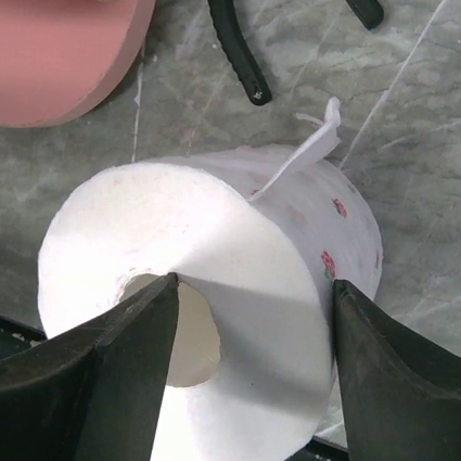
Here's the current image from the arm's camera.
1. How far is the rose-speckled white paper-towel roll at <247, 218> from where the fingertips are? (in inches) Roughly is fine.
approx 1 inch
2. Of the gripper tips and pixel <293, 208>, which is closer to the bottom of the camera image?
the gripper tips
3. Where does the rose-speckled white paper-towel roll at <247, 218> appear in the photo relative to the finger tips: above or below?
above
